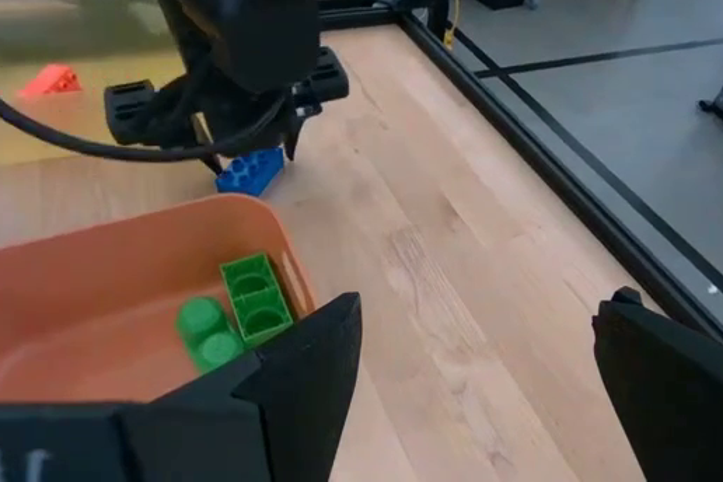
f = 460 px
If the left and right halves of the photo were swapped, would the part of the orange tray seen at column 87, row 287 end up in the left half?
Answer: no
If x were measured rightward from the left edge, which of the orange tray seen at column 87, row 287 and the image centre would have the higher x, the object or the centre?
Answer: the centre
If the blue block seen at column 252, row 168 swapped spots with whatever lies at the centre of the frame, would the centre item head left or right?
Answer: left
